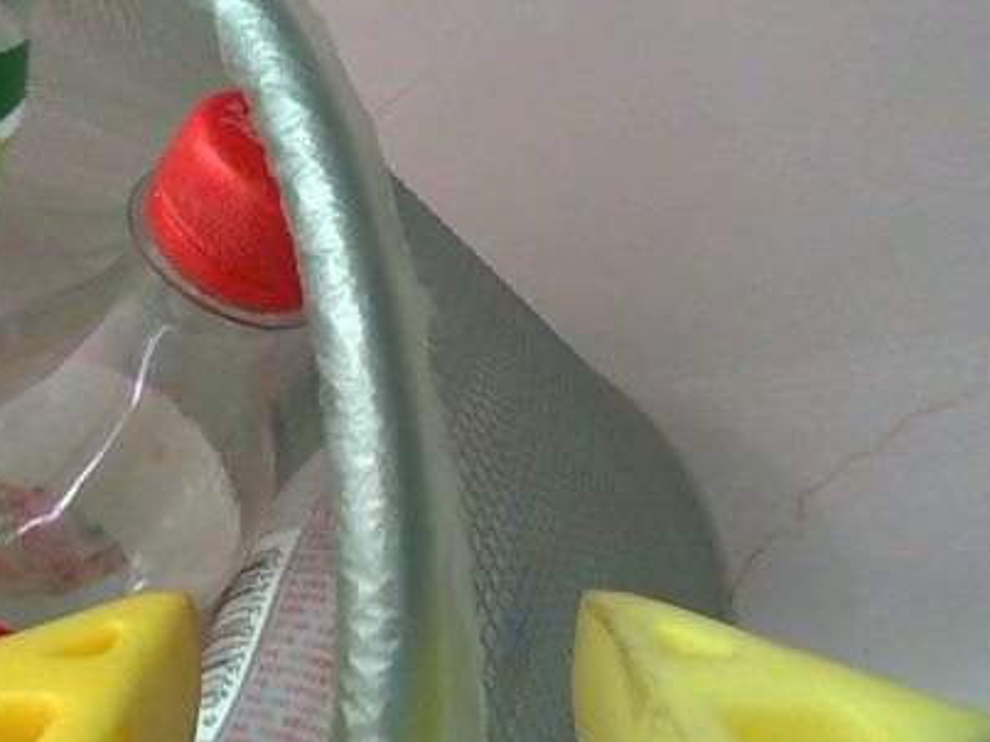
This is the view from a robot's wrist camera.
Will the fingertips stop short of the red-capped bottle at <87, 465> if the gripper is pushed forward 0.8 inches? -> Yes
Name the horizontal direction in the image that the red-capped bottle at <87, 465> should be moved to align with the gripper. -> Right
